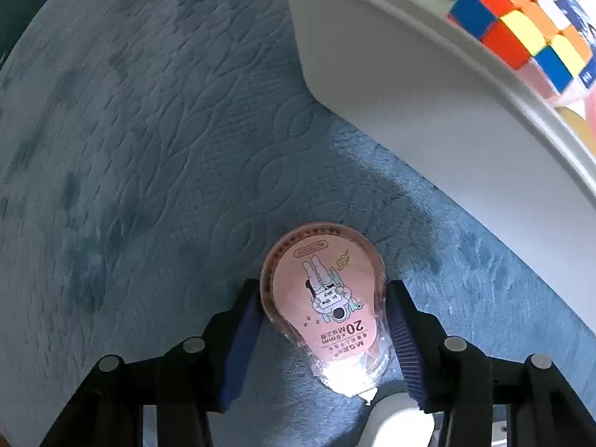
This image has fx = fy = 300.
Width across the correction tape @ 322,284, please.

Something like 4.0 cm.

